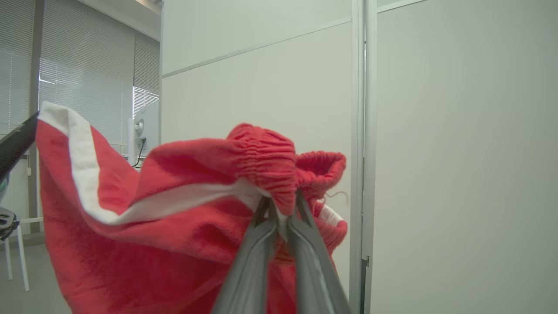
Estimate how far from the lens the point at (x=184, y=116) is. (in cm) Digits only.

108.1

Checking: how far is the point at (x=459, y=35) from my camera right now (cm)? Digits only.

53.2

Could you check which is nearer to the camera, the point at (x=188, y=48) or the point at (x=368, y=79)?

point at (x=368, y=79)

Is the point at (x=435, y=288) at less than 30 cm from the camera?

no

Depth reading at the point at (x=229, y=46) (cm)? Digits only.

93.3

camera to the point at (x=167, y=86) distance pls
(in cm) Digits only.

114.7

